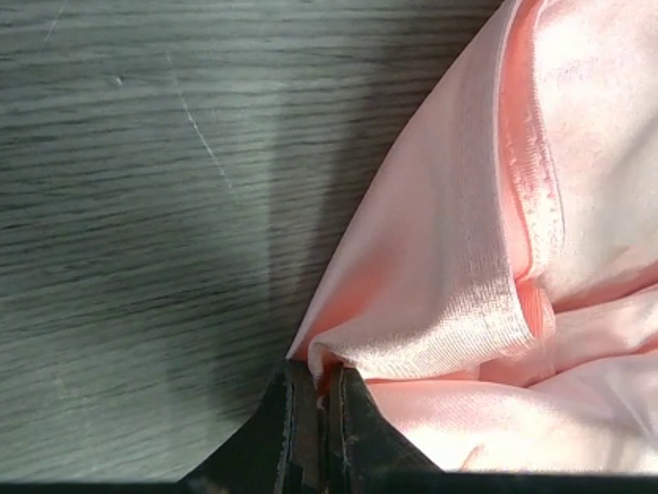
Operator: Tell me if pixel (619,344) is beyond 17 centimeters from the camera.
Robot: yes
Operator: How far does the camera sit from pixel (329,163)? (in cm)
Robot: about 12.6 centimeters
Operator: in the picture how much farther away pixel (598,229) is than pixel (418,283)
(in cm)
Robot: about 5.3 centimeters
